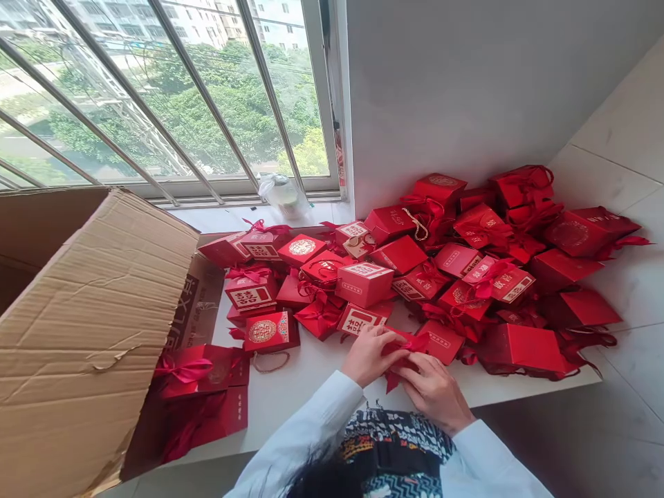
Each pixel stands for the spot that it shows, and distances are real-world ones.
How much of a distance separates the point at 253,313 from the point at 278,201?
391 mm

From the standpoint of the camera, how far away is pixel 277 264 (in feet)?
2.25

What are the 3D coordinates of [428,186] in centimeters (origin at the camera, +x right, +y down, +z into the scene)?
(21.3, -18.6, 45.4)

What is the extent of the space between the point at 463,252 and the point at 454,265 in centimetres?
4.7

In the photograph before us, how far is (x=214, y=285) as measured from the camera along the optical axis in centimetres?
71.2

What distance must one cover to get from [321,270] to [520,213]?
1.607 ft

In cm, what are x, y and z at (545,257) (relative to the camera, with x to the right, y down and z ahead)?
(45.9, 2.3, 39.4)

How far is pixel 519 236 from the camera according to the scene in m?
0.43

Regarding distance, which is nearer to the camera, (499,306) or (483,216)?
(483,216)

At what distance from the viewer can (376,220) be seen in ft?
1.68

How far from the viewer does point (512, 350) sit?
348mm

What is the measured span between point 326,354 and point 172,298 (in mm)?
385

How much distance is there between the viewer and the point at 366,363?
1.028 ft

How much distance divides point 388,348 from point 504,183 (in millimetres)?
508

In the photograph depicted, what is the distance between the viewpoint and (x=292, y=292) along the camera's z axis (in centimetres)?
59.4

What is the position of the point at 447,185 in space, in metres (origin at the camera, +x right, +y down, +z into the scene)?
(0.256, -0.189, 0.447)

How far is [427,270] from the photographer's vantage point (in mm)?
484

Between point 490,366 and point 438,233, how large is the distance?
42.7 centimetres

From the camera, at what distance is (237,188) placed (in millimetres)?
769
